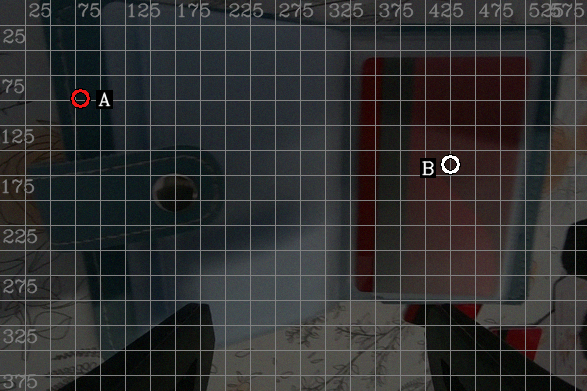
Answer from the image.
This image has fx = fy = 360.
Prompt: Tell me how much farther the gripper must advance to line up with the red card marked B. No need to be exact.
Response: around 5 centimeters

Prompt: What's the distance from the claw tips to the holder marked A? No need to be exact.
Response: around 8 centimeters

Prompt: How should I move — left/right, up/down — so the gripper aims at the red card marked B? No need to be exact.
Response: 4 centimeters to the right, 3 centimeters up

